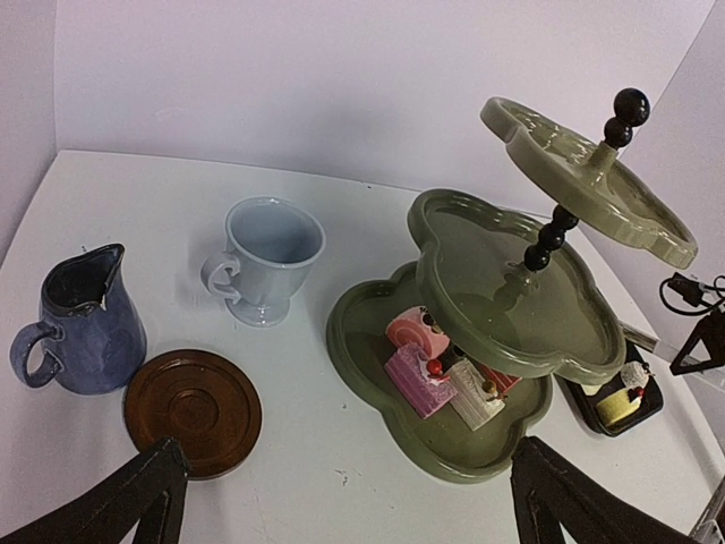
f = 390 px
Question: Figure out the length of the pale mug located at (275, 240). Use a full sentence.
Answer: The overall length of the pale mug located at (275, 240) works out to 11.6 cm.

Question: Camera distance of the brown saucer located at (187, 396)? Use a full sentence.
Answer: The brown saucer located at (187, 396) is at a depth of 27.6 cm.

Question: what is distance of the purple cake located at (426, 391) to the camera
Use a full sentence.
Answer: Along the camera's viewing axis, the purple cake located at (426, 391) is 33.0 cm out.

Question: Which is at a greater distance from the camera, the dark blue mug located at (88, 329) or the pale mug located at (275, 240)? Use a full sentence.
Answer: Measured from the camera, the farther of the dark blue mug located at (88, 329) and the pale mug located at (275, 240) is the pale mug.

